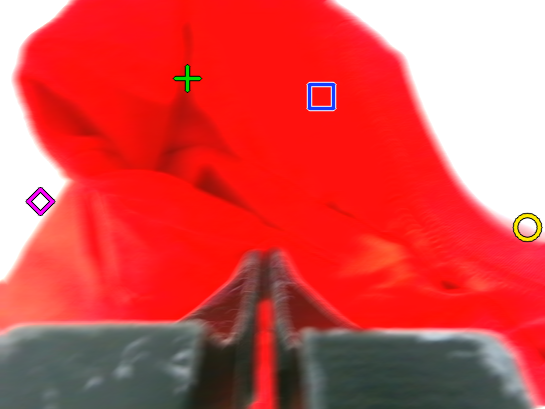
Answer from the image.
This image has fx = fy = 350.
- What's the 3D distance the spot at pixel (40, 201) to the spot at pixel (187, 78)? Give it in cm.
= 15.3
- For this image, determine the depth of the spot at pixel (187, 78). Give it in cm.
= 14.5
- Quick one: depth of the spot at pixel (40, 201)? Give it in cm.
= 22.8
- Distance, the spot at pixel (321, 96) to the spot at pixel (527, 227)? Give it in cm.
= 10.5
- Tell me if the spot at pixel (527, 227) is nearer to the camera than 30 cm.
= Yep
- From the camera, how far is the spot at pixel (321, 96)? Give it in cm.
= 13.5
